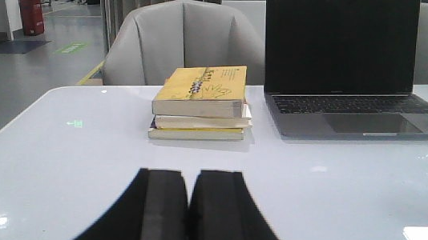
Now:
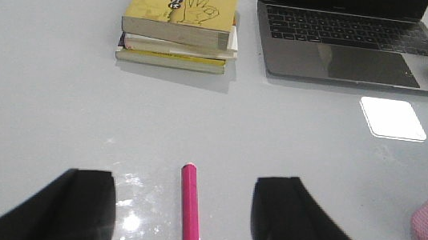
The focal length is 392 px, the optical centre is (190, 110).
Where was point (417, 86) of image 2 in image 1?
[421, 132]
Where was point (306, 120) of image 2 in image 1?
[324, 163]
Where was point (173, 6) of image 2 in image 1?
[193, 92]
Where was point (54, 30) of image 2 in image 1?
[95, 127]
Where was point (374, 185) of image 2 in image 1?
[399, 201]
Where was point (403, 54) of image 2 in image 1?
[402, 114]
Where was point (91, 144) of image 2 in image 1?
hidden
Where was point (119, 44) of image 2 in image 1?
[151, 126]
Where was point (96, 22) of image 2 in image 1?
[130, 119]
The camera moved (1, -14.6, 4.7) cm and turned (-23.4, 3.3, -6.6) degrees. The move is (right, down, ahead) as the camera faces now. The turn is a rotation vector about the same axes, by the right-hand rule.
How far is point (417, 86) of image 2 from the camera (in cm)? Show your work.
In image 1: (421, 132)
Lens distortion: small
With the camera's turn undone = (421, 132) rotated by (23.4, -3.3, 6.6) degrees = (407, -5)
Parallax in y = -5 - 86 = -91 px
Pixels from centre = -5 - 110 = -115 px
Depth = (focal length * move down - pixels from centre * move ahead) / parallax = (392 * (-14.6) - (-115) * 4.7) / (-91) = (-5723.2 - (-540.5)) / (-91) = -5182.7 / (-91) = 57.0 cm
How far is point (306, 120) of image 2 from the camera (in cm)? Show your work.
In image 1: (324, 163)
Lens distortion: small
With the camera's turn undone = (324, 163) rotated by (23.4, -3.3, 6.6) degrees = (304, 15)
Parallax in y = 15 - 120 = -105 px
Pixels from centre = 15 - 110 = -95 px
Depth = (focal length * move down - pixels from centre * move ahead) / parallax = (392 * (-14.6) - (-95) * 4.7) / (-105) = (-5723.2 - (-446.5)) / (-105) = -5276.7 / (-105) = 50.3 cm
